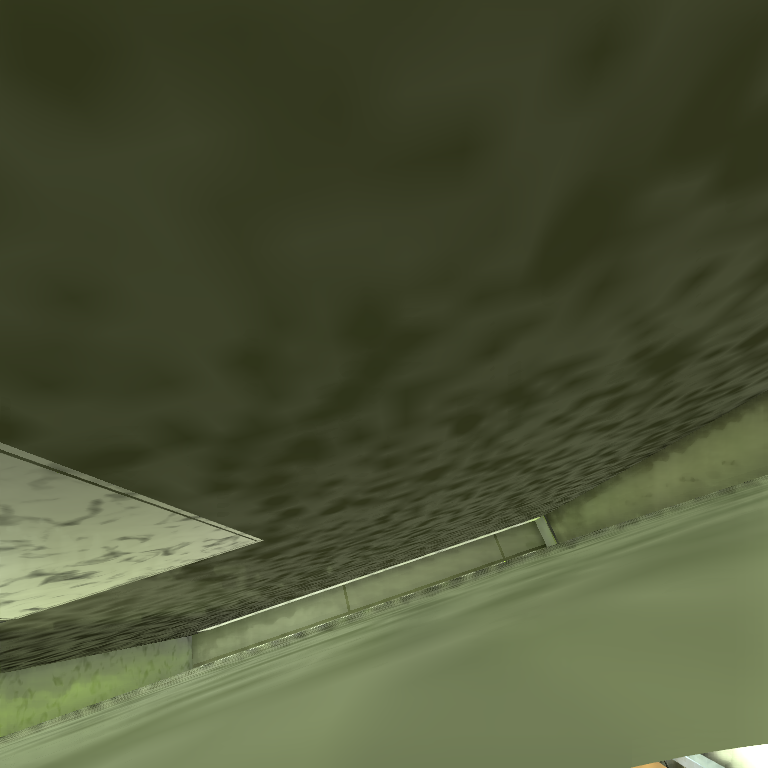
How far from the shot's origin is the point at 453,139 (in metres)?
0.098

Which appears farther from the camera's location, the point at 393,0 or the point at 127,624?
the point at 127,624

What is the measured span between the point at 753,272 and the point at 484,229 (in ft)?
0.629

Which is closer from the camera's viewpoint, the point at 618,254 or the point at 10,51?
the point at 10,51

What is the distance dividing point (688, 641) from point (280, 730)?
3.4 centimetres

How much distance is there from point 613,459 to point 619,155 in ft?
2.268

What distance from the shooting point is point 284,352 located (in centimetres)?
15.1

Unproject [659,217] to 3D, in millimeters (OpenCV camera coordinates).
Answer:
(106, -64, 148)

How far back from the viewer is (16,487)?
0.179 metres

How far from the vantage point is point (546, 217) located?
13.1 centimetres

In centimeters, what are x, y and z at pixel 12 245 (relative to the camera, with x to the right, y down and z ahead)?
(-8.6, -3.2, 8.9)

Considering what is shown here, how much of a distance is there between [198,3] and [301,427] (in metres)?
0.172

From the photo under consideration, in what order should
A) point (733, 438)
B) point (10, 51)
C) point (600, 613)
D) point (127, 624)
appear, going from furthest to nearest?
point (127, 624)
point (733, 438)
point (10, 51)
point (600, 613)

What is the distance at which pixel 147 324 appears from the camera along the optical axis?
4.71 inches

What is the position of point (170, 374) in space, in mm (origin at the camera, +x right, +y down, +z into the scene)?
(-79, -4, 143)

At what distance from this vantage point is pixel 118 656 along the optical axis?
1014 mm

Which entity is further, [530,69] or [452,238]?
[452,238]

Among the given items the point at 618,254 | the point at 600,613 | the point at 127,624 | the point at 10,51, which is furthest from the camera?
the point at 127,624

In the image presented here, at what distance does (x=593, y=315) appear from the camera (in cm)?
20.1

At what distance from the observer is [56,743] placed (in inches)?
4.24

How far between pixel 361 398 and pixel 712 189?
168 mm

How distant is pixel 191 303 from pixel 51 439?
97 millimetres

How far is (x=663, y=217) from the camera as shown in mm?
149
